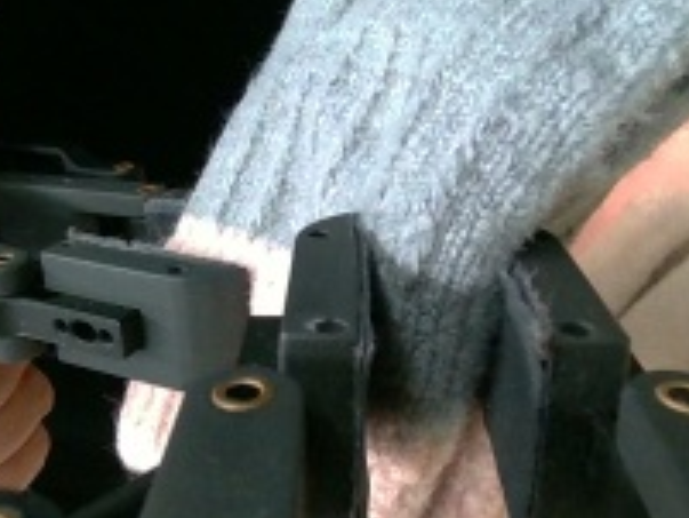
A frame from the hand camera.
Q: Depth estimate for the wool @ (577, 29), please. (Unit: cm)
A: Maybe 8.9 centimetres.
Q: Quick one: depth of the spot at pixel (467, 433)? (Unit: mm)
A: 97 millimetres, roughly.
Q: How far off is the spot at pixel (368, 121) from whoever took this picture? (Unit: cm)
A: Around 10.9 centimetres.
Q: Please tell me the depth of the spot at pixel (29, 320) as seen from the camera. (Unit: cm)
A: I'd say 14.2 centimetres.
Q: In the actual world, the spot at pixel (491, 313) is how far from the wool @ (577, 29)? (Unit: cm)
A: About 3.6 centimetres.
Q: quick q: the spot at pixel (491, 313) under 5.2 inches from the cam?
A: yes
